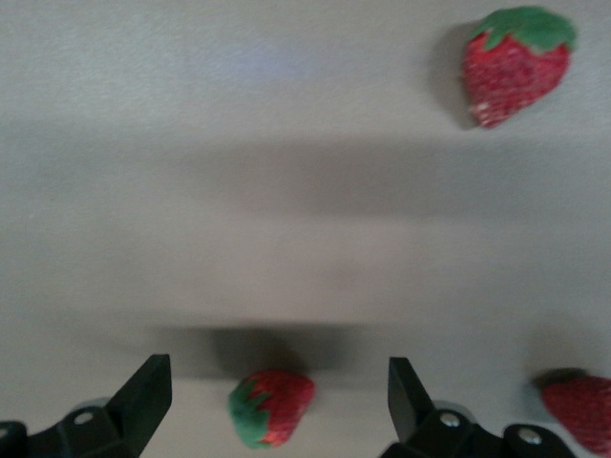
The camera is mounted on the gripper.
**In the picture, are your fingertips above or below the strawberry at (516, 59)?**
Below

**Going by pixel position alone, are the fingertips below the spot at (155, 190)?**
Yes

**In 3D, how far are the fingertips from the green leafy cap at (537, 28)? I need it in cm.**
Approx. 15.5 centimeters

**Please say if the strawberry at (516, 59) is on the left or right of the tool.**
Right

